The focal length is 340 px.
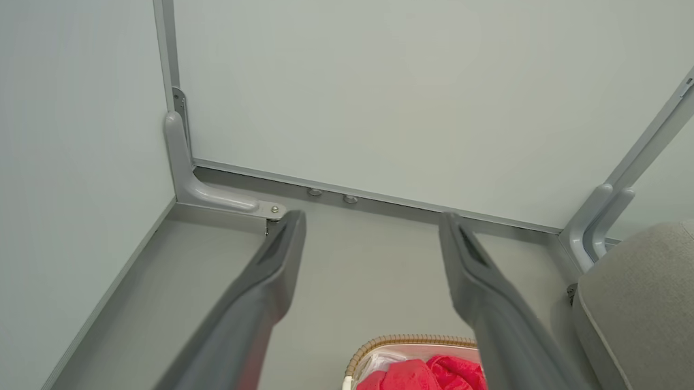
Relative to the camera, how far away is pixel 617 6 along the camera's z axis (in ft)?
1.72

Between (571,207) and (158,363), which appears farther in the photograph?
(571,207)

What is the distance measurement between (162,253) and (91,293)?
206 millimetres

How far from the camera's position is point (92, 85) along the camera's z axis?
37.6 cm

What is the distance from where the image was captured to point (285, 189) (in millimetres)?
856

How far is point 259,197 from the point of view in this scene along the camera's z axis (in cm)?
81.5

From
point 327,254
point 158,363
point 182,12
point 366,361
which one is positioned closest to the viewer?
point 366,361

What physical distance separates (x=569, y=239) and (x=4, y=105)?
101.8 cm

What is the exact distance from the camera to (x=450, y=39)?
0.57m

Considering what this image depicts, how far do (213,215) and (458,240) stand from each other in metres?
0.72

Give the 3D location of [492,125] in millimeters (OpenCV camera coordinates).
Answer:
(300, -143, 667)

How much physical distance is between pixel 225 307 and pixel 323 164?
676 millimetres

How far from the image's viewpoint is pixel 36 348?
353 mm

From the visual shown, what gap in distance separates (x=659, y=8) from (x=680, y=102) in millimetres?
222

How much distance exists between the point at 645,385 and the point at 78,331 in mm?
795

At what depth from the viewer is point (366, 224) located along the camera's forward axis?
2.663 feet

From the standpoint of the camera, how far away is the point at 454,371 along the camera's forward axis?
44.4cm

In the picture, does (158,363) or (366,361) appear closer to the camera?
(366,361)

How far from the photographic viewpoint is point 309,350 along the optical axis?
1.804 ft

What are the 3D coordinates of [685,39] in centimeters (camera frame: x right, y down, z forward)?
(61.0, -28.2, 54.5)

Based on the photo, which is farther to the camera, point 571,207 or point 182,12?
point 571,207

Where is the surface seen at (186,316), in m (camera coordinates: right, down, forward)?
(-0.266, 0.203, 0.558)

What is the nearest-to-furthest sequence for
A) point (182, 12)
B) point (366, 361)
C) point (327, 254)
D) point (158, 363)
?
1. point (366, 361)
2. point (158, 363)
3. point (182, 12)
4. point (327, 254)
